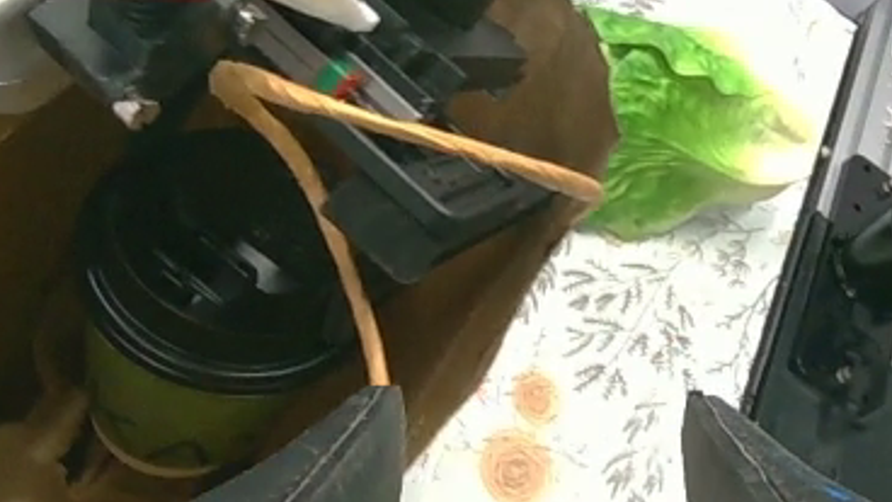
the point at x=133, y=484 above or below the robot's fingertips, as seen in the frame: below
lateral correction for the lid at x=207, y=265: left
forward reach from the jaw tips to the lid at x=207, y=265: 9 cm
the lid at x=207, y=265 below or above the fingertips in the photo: above
